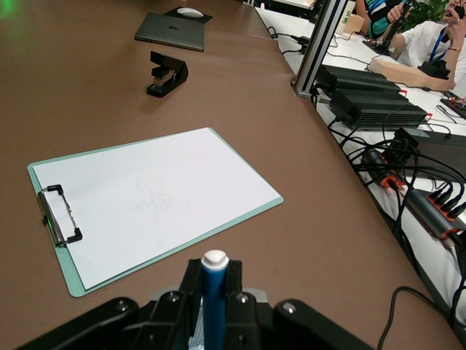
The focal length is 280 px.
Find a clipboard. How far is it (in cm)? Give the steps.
Pixel: (182, 187)
Opposite edges: (49, 233), (234, 151)
Size in pixels = √((234 − 49)² + (233 − 151)²) = 202 px
Real size ≈ 31.0 cm
Depth = focal length × real size / size in pixels = 280 × 31.0 / 202 = 43.0 cm
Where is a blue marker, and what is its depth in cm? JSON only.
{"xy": [215, 260], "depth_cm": 14.2}
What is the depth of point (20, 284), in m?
0.275
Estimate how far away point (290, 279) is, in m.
0.347
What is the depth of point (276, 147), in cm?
56.5
